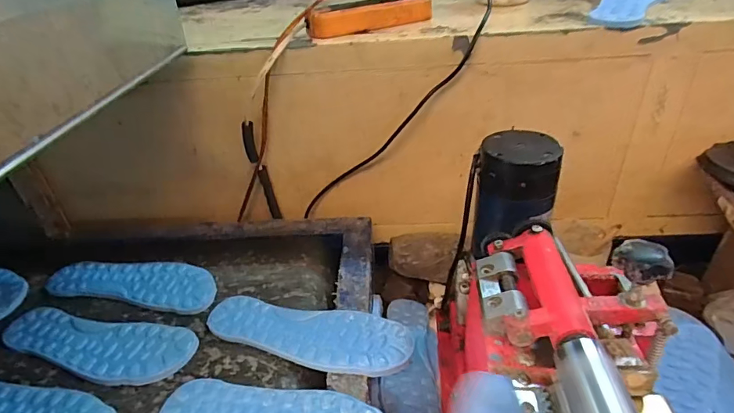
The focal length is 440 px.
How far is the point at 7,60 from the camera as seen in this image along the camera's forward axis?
299mm

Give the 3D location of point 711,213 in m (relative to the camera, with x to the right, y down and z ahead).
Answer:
(0.536, 0.011, 0.693)

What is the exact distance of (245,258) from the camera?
66.1 centimetres

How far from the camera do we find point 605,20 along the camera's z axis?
1.828 feet

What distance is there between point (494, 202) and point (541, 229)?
0.293 feet

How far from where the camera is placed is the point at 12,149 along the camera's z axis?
0.310 m

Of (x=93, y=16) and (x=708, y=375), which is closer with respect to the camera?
(x=93, y=16)

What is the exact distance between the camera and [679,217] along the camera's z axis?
71.1 cm

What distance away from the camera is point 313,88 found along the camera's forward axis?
62.9cm

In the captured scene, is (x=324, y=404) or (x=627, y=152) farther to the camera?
(x=627, y=152)

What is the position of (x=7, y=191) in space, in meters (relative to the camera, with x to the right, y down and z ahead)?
(-0.538, -0.023, 0.659)

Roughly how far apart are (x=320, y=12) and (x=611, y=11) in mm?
382

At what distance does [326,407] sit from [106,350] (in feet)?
0.941

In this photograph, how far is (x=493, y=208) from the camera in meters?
0.518

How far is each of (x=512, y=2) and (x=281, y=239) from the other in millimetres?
520

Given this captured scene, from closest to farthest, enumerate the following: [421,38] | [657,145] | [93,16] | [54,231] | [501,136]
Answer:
[93,16] → [501,136] → [421,38] → [657,145] → [54,231]

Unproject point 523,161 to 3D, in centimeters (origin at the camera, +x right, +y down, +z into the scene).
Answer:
(16.5, -4.8, 47.0)

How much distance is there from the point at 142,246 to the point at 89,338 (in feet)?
0.568

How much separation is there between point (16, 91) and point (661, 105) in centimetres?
71.9

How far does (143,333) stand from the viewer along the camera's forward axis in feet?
1.789

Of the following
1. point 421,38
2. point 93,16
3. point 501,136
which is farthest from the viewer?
point 421,38

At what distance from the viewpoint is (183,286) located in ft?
1.983
